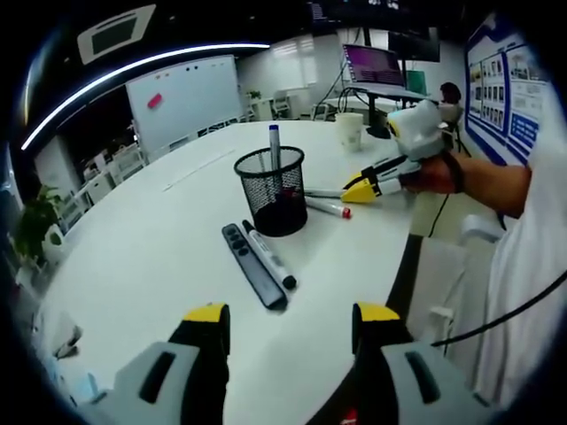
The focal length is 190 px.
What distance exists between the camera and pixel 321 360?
12.5 centimetres

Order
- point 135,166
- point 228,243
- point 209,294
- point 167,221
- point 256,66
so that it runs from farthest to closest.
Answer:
1. point 256,66
2. point 135,166
3. point 167,221
4. point 228,243
5. point 209,294

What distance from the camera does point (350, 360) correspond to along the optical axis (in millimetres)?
120

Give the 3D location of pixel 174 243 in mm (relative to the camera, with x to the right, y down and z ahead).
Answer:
(-200, 47, 274)

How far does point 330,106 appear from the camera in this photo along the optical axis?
200.9cm

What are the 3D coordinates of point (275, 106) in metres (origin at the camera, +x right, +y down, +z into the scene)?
(-0.377, -2.678, 4.010)

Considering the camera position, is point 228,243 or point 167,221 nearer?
point 228,243

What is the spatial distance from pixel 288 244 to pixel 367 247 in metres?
0.102

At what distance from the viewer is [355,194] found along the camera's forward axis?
0.895 feet

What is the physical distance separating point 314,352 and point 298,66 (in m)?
5.408

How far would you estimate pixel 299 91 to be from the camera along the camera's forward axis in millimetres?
4052

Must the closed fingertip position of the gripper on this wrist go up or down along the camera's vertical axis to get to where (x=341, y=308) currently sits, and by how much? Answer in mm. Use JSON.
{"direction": "down", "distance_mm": 41}

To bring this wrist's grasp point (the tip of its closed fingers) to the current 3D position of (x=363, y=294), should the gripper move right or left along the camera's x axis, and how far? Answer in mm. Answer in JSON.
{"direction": "right", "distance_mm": 78}

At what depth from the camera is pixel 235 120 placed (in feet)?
4.675

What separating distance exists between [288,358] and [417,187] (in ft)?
0.946

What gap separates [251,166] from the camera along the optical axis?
25.2 cm

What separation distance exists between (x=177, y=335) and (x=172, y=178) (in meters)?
0.604

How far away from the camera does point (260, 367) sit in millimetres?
125

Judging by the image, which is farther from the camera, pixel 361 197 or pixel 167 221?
pixel 167 221

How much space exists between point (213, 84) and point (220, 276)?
4.926 ft

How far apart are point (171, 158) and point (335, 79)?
4365 millimetres

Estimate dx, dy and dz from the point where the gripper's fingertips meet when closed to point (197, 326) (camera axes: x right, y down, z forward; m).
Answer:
(-0.047, 0.008, -0.048)

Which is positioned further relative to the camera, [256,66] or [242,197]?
[256,66]

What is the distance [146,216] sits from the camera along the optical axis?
364 millimetres

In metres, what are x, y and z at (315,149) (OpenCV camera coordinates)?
(0.072, -0.189, 0.504)

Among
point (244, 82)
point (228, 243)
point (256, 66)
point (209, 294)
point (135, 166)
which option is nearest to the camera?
point (209, 294)

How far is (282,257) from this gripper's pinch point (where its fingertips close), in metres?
0.103
